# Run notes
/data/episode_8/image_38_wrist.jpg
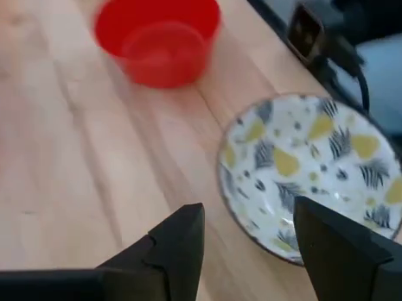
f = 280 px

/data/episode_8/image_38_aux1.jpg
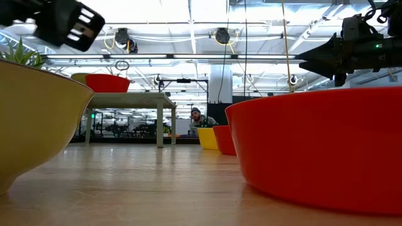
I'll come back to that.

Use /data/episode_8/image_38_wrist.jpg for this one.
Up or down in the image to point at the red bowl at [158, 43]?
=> up
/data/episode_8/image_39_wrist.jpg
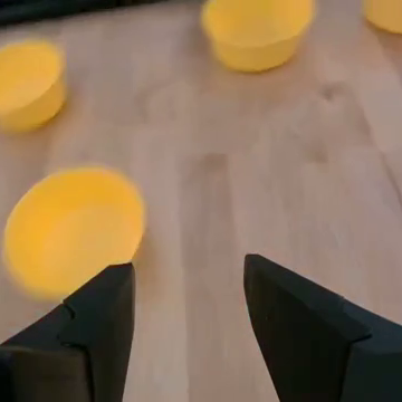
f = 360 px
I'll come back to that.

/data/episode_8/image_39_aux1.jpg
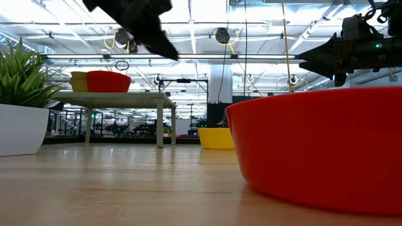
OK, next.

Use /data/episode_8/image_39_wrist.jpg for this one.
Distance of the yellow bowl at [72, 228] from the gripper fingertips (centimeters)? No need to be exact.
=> 24
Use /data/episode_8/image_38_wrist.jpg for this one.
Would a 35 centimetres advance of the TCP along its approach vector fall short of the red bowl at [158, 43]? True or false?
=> false
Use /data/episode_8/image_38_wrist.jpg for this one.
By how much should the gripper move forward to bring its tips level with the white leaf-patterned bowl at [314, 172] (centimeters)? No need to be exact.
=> 11
